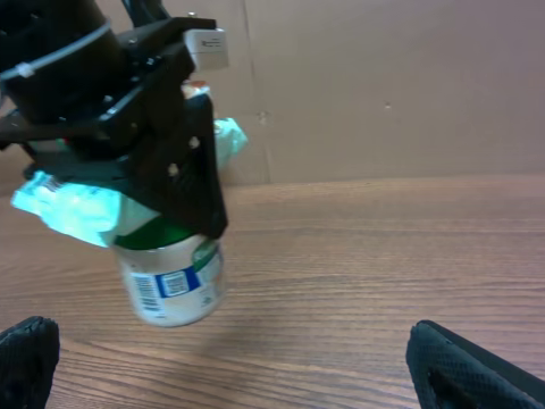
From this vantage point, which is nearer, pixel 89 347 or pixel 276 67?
pixel 89 347

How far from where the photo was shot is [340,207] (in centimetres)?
54.2

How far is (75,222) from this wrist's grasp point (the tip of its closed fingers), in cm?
10.7

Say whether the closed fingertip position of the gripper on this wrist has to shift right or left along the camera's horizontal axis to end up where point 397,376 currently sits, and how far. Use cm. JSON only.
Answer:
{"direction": "right", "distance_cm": 10.5}

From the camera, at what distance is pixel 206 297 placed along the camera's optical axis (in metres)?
0.217

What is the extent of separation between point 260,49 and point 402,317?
0.421 metres

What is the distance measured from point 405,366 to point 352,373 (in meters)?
0.041

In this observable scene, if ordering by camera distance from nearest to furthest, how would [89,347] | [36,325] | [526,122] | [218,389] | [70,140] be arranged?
1. [36,325]
2. [70,140]
3. [218,389]
4. [89,347]
5. [526,122]

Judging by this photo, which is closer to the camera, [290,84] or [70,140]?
[70,140]

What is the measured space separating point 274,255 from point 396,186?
0.788 ft

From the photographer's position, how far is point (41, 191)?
0.570ft

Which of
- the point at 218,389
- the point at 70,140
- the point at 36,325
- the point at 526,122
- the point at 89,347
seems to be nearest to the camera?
the point at 36,325

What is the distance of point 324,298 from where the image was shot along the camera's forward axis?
14.80 inches

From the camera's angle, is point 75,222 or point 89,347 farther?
point 89,347

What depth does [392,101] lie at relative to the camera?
1.819 ft

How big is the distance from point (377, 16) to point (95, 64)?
0.464m

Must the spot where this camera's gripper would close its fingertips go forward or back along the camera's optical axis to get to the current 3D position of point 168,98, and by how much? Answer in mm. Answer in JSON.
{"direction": "forward", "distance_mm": 64}

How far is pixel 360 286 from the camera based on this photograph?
1.266 ft

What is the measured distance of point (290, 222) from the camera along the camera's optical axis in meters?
0.523

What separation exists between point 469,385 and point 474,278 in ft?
1.120

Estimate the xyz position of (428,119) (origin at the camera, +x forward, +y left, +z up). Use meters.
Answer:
(0.556, -0.224, 0.122)

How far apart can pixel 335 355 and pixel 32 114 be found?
0.279m

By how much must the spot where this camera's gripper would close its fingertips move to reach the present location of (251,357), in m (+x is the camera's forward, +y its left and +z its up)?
(0.224, 0.009, -0.098)

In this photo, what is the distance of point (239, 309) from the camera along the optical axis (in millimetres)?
373

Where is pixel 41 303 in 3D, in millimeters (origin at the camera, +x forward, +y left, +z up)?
(418, 280, -121)

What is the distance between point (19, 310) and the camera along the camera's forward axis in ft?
1.347

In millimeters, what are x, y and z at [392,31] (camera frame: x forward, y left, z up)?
(513, -160, 234)
